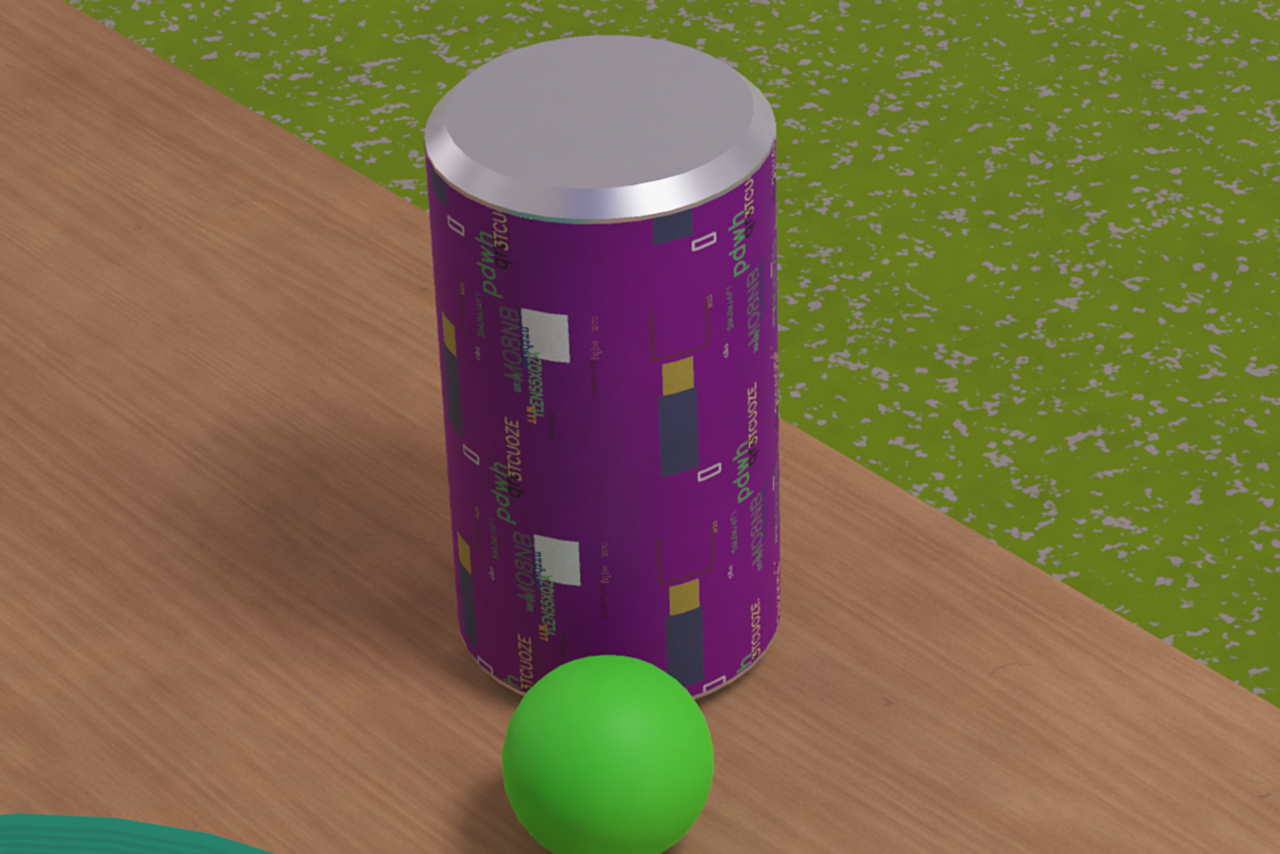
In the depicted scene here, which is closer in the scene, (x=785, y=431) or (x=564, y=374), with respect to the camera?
(x=564, y=374)

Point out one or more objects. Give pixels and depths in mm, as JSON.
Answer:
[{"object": "ball", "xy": [607, 758], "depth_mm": 690}]

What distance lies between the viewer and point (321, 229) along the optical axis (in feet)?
2.984

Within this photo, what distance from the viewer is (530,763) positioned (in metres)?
0.695

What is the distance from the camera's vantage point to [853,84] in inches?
104.21

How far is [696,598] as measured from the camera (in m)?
0.736

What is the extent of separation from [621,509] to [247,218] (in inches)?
8.91

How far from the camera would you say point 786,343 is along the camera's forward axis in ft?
7.796

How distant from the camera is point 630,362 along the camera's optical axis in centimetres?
70.0

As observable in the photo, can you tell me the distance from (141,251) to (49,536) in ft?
0.380

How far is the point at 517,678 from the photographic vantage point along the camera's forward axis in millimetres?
750

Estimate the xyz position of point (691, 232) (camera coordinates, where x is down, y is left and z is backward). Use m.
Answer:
(-0.035, -0.009, -0.689)

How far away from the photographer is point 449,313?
715 mm

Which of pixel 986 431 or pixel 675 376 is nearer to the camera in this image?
pixel 675 376

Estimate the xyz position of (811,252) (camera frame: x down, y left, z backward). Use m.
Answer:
(-0.114, -0.112, -2.465)

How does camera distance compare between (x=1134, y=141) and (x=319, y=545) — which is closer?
(x=319, y=545)

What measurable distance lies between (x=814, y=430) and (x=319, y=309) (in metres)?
1.428
